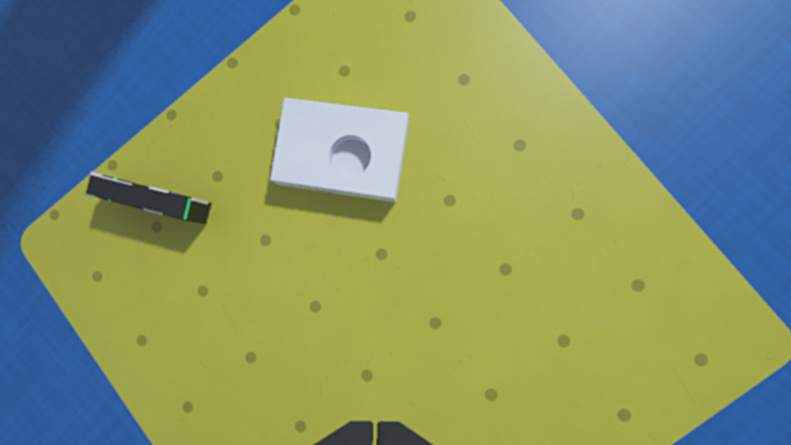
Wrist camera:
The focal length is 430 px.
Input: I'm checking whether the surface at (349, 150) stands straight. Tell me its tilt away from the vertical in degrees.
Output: 90
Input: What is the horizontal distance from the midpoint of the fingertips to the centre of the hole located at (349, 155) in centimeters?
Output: 10.5
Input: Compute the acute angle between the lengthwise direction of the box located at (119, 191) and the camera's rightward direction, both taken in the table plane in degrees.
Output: 14
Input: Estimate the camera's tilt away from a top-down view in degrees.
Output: 6
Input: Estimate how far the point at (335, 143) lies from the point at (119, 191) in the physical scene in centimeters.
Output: 11.4
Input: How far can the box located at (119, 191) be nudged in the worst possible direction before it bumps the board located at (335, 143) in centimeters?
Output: 3.9
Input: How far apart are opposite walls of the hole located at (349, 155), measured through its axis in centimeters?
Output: 2.1
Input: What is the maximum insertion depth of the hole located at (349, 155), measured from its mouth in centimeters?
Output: 0.8
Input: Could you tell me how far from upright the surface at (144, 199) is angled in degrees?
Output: 90
